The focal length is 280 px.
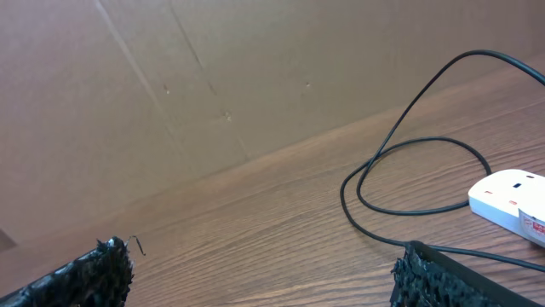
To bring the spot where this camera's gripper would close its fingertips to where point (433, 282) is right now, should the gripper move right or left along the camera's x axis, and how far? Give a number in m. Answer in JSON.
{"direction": "right", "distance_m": 0.047}

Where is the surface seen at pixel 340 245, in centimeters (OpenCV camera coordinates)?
(8.4, 11.1, 32.9)

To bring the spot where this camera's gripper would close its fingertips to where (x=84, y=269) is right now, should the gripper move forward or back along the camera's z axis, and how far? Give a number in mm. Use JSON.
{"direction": "back", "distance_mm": 25}

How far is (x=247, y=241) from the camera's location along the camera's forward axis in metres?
0.41

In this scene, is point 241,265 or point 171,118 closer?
point 241,265

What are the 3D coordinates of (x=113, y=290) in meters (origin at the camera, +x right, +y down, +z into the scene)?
(-0.047, 0.042, 0.083)

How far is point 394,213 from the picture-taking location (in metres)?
0.34

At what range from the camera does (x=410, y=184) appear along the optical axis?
369 mm

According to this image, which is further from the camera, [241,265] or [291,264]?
[241,265]

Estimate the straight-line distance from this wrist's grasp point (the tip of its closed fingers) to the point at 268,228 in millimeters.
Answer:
329

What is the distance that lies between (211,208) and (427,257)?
49.8cm

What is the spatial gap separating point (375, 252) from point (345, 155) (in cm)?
22.8

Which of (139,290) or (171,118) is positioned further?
(171,118)

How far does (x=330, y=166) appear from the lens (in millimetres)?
491

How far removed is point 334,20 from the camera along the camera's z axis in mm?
529

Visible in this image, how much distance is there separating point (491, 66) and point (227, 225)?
588 mm

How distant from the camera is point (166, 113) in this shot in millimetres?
641

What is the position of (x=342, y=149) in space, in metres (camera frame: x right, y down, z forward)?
(0.138, -0.005, 0.525)

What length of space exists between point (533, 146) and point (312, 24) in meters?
0.40

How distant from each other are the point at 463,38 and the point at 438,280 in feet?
1.99

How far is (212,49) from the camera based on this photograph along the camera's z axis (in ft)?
1.88

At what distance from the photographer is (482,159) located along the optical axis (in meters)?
0.35

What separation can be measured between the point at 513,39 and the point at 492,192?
0.42 m

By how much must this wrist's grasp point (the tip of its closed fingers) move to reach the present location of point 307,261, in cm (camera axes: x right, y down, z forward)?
(4.5, 9.5, 23.4)

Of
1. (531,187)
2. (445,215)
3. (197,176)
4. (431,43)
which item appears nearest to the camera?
(531,187)

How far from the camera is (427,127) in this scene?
1.540ft

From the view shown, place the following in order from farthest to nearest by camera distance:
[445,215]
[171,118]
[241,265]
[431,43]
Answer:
1. [171,118]
2. [431,43]
3. [241,265]
4. [445,215]
